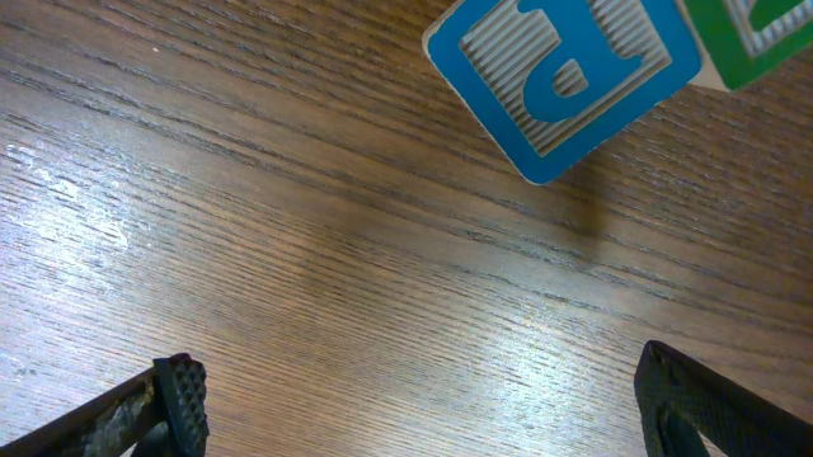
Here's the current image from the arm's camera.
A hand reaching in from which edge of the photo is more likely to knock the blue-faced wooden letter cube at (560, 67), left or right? Right
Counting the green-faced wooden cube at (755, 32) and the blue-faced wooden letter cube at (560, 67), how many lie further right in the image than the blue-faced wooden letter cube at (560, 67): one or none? One
